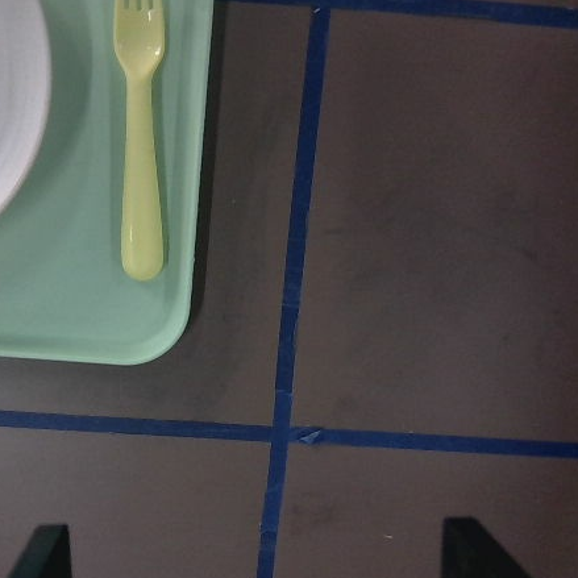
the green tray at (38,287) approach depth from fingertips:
18cm
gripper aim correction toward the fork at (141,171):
5cm to the left, 12cm up
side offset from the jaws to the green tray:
11cm to the left
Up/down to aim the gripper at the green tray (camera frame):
up
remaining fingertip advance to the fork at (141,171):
17cm
